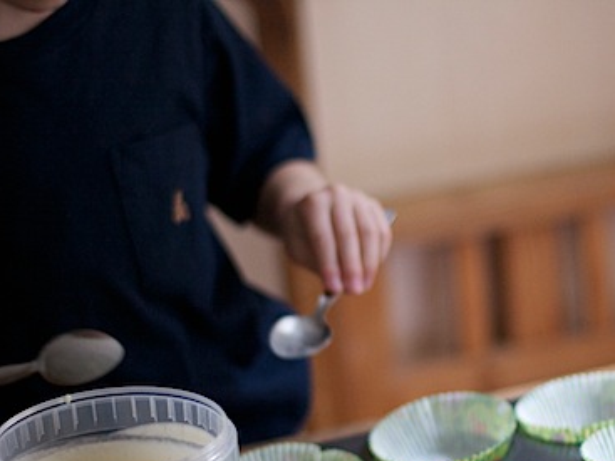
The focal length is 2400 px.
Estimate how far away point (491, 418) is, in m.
1.33
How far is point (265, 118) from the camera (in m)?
1.47
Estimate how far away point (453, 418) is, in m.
1.34
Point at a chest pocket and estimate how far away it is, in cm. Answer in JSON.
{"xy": [166, 210], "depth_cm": 141.2}
